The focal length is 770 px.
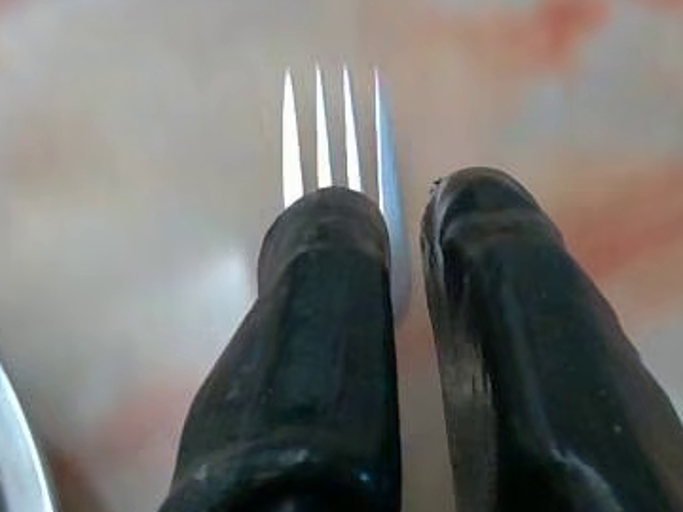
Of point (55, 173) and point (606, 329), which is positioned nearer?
point (606, 329)

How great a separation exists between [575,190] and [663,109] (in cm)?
3.9

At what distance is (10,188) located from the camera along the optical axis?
6.33 inches

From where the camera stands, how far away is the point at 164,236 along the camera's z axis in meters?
0.150

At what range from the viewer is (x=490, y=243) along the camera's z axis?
7.5cm

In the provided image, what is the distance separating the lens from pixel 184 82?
0.183m

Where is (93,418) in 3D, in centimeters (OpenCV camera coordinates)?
(-3.8, 2.5, 12.0)

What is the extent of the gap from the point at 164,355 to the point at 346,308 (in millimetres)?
72

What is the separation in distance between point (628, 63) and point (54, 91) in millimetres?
139

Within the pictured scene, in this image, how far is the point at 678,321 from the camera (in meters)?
0.138

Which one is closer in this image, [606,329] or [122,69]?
[606,329]

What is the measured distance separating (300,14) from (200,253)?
8.5 centimetres

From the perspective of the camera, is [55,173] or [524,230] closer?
[524,230]

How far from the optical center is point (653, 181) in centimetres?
16.2

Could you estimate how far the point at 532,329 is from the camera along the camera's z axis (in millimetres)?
63

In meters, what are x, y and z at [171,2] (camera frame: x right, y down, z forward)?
(-0.044, -0.066, 0.207)

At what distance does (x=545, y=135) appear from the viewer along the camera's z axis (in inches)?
6.75

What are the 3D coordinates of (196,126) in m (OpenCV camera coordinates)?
(-0.032, -0.028, 0.172)

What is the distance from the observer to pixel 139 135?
17.0 centimetres

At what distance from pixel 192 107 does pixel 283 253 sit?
10.7 cm
